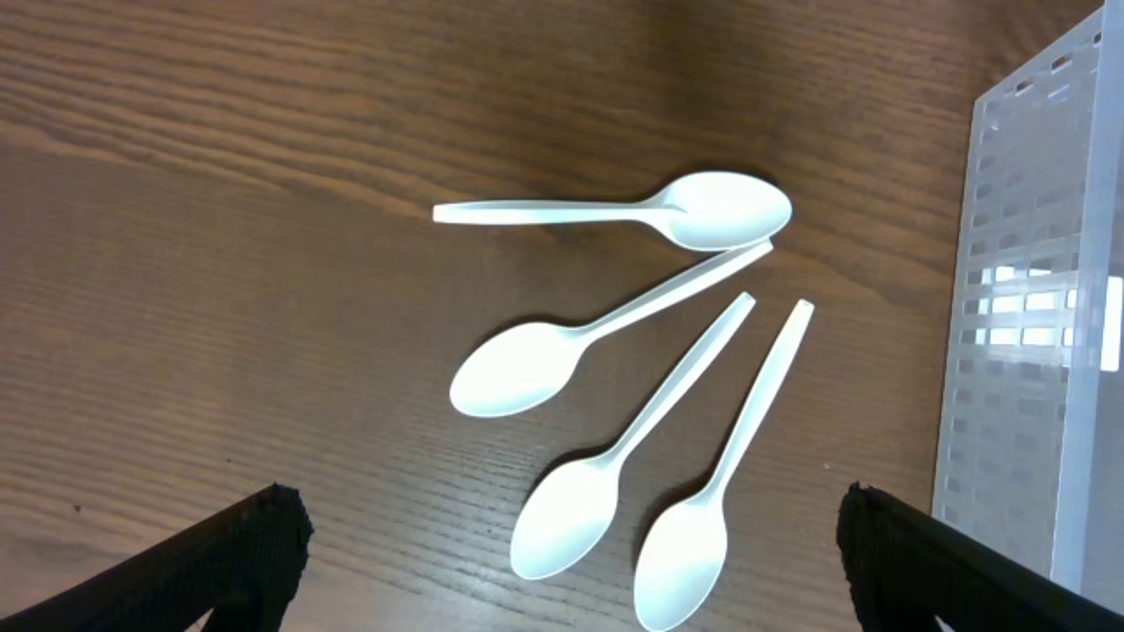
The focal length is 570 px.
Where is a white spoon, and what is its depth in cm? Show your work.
Position in the image: (720, 209)
Edge pixels: (434, 211), (791, 211)
Apparent size = 791 - 434 = 357 px
Actual size ~ 17.0 cm
Distance = focal length * actual size / apparent size = 570 * 17.0 / 357 = 27.1 cm
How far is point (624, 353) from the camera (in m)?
0.276
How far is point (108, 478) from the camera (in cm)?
27.8
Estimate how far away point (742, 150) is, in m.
0.278
